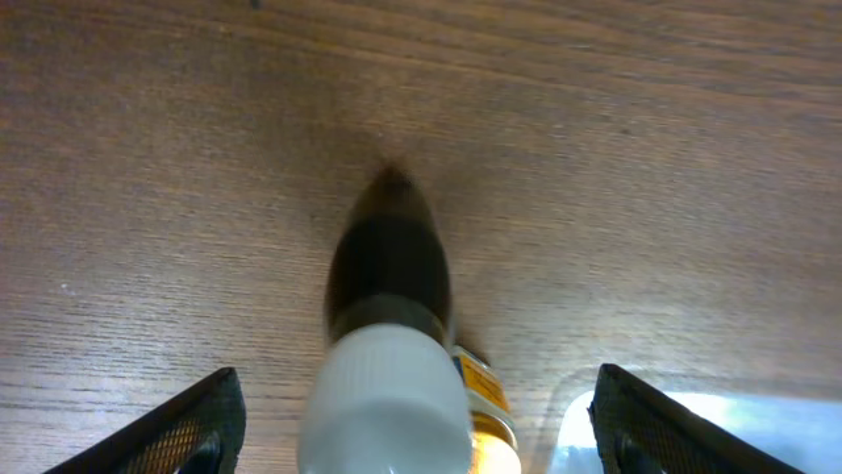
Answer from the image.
distance camera to the white cap: 7 cm
